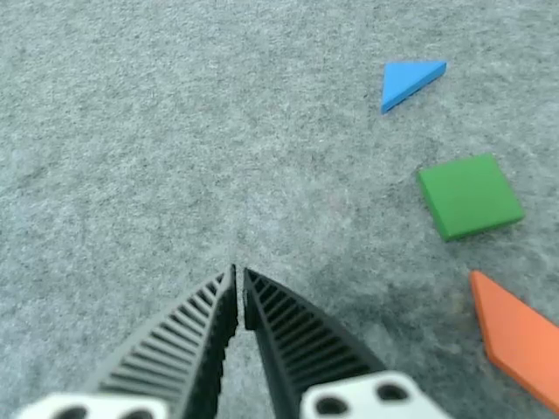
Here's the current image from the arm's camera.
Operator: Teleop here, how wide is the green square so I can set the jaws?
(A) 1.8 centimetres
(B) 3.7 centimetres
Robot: B
